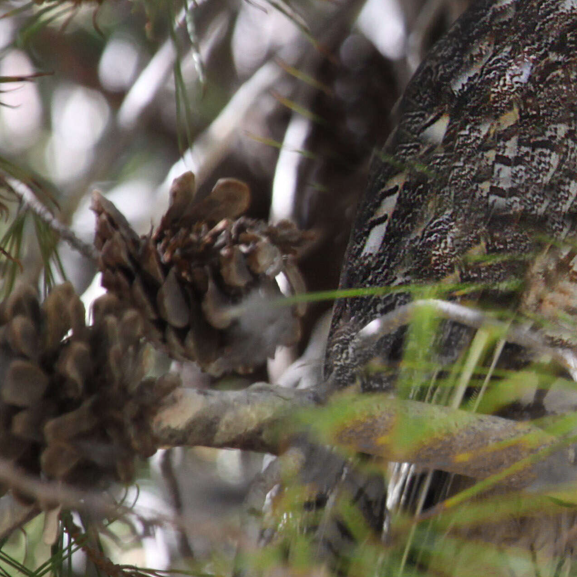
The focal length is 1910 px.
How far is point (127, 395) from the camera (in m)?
0.442
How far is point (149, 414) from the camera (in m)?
0.444
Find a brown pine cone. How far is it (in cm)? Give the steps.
Pixel: (205, 277)
Opposite edges: (92, 208), (299, 331)
Span in pixels = √((299 - 92)² + (331 - 208)²) = 241 px
Physical span ≈ 6.1 cm
Distance from the camera = focal length × physical span / span in pixels = 1910 × 6.1 / 241 = 48.3 cm
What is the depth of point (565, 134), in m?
0.575
